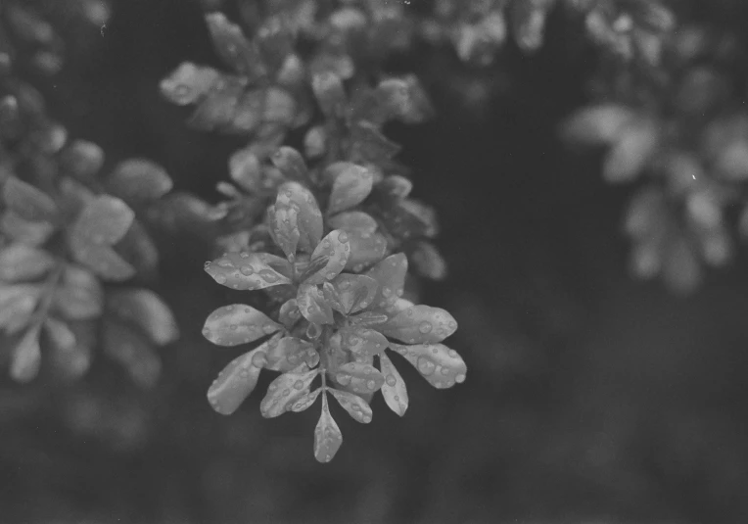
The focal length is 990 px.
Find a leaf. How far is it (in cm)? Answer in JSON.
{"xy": [246, 271], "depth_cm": 21.6}
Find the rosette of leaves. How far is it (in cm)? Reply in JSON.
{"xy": [324, 325], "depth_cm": 22.0}
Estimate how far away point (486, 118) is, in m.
0.285
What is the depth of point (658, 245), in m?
0.278
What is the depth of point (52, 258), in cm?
25.4
